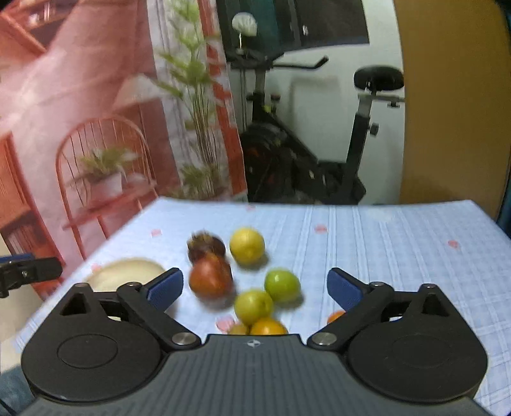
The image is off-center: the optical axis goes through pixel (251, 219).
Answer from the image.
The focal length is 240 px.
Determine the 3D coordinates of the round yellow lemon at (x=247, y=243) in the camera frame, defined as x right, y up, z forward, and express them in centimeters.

(-0.5, -4.9, 36.0)

